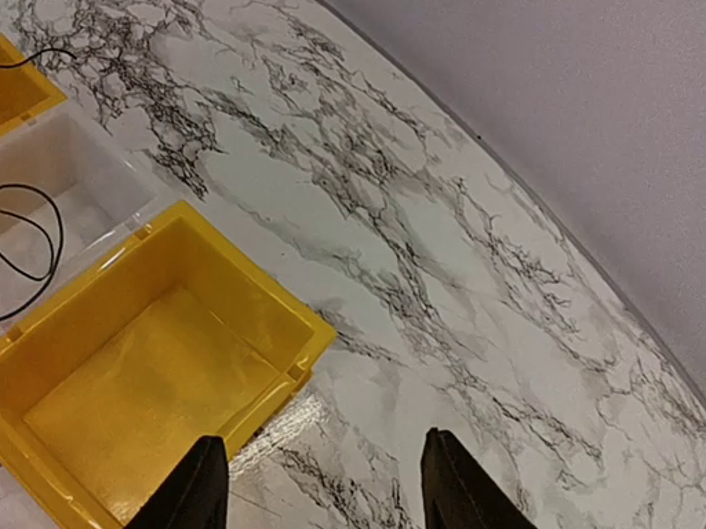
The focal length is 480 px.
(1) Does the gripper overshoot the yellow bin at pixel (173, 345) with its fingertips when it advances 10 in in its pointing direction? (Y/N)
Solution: Y
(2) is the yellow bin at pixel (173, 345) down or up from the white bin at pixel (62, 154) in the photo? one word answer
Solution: down
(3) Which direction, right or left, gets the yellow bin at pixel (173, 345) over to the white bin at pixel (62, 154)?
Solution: left
